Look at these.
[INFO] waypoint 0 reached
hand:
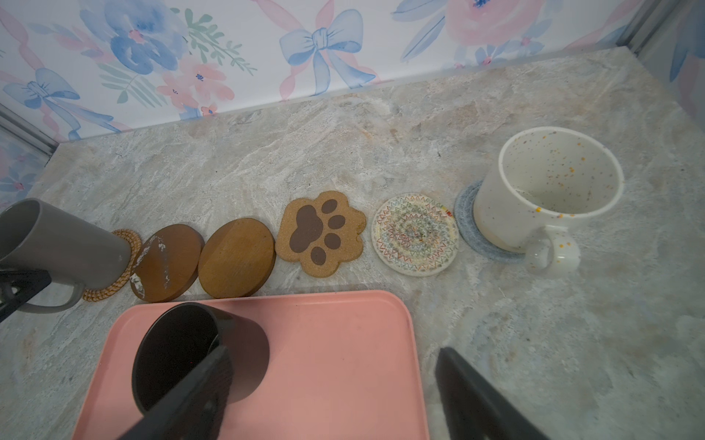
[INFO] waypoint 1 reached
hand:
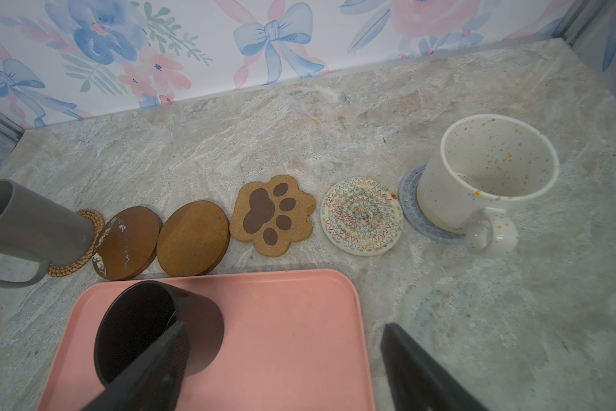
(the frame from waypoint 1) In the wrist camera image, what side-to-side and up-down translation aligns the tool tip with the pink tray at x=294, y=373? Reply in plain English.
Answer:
Needs 0.013 m to the right and 0.176 m down to point at the pink tray at x=294, y=373.
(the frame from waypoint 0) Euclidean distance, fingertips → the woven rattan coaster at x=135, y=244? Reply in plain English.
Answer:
That's about 0.420 m.
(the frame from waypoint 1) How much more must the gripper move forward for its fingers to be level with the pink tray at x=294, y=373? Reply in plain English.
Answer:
About 0.083 m.
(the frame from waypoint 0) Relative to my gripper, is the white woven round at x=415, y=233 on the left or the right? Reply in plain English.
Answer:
I'm going with right.
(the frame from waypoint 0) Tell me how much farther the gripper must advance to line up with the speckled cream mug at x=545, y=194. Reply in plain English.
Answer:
Around 0.194 m to go.
